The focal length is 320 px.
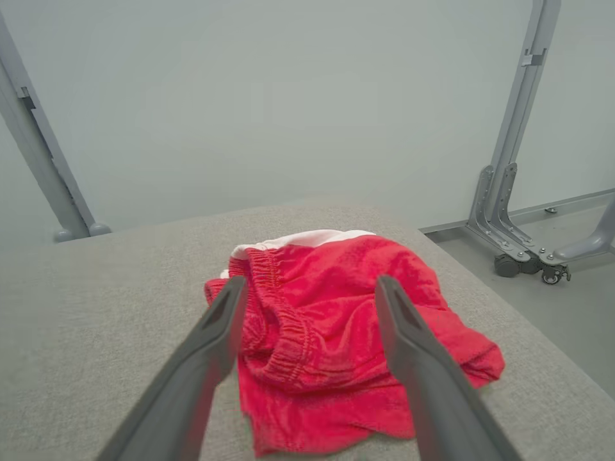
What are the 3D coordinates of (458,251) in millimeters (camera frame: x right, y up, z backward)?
(420, -61, -885)

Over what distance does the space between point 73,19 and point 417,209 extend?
802 millimetres

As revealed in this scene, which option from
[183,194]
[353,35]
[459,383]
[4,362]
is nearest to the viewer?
[459,383]

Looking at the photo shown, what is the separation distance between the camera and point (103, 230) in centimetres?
66.0

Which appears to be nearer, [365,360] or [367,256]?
[365,360]

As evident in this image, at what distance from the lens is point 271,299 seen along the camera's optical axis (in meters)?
0.19

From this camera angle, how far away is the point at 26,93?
1.715 ft

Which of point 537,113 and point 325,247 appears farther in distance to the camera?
point 537,113

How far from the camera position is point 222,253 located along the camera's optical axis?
0.31 m

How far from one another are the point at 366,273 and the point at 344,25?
561 mm

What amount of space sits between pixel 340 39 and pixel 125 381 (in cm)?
64.8

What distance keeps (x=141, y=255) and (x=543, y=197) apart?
3.514ft

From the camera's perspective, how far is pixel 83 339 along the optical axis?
0.691 ft

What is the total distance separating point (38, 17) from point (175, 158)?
0.927ft

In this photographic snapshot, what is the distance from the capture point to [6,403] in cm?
16.8

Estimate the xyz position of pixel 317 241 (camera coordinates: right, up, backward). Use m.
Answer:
(0.008, -0.010, -0.256)

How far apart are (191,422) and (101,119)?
25.96 inches

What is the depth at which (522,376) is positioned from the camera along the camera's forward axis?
0.609 feet

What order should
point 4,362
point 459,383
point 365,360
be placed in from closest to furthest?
point 459,383
point 365,360
point 4,362

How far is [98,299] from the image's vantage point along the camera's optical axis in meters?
0.25

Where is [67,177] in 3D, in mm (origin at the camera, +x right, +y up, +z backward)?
(-460, 102, -601)

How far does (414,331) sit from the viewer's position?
8.2 cm

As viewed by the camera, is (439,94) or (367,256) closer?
(367,256)
